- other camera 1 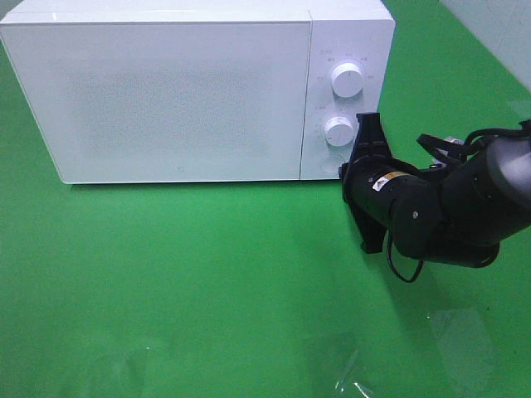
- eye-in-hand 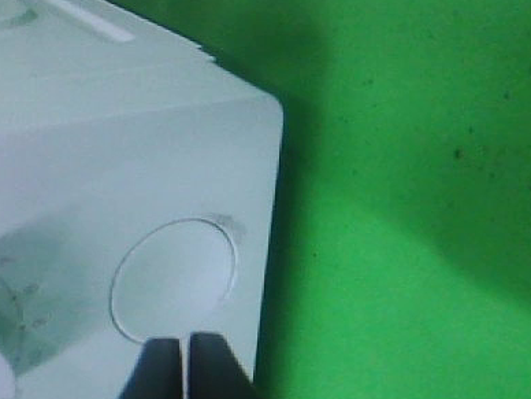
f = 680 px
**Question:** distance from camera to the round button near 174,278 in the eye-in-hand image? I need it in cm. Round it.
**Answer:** ~16 centimeters

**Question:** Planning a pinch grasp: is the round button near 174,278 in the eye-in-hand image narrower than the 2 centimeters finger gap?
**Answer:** No

